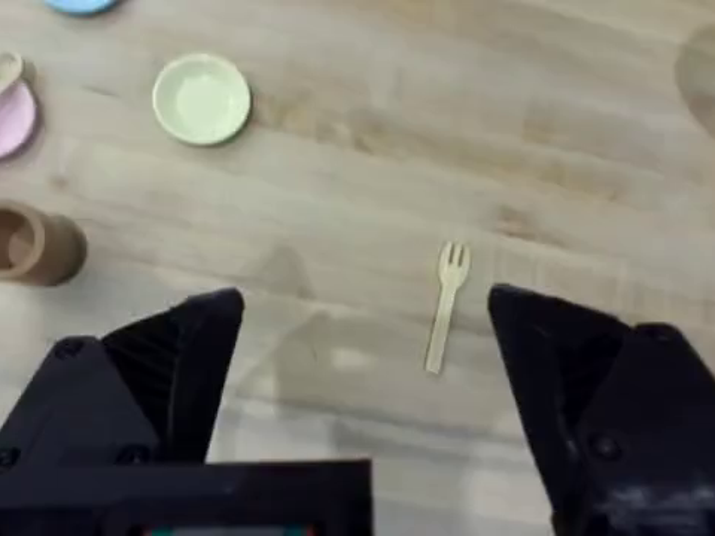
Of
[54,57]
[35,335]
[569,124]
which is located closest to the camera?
[35,335]

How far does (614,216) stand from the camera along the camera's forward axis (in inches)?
19.35

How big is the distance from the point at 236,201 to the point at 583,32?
0.363 meters

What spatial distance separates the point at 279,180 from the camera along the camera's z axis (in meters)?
0.462

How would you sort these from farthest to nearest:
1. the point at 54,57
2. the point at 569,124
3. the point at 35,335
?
the point at 569,124 > the point at 54,57 > the point at 35,335

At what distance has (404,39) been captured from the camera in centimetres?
49.1

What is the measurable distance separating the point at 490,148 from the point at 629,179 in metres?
0.133

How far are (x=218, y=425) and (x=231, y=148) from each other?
0.228 metres

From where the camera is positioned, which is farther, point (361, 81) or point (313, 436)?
point (361, 81)

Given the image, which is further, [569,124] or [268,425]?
[569,124]

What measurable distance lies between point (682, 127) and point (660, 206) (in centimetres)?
8.3

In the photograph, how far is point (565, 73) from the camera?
505mm

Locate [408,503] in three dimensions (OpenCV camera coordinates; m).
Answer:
(0.041, 0.191, 0.442)

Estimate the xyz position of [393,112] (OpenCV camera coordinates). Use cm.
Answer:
(3.2, -13.8, 48.1)

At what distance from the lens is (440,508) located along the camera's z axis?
44.4cm

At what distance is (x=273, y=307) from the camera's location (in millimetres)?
448

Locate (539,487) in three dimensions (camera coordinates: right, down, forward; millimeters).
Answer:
(152, 183, 454)

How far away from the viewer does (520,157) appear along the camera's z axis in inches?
19.24

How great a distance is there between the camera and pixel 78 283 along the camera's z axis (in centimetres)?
43.4

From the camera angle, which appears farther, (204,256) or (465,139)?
(465,139)

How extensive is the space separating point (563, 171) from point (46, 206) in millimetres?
442

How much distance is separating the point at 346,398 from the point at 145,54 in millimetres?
337

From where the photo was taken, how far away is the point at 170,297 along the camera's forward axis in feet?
1.446
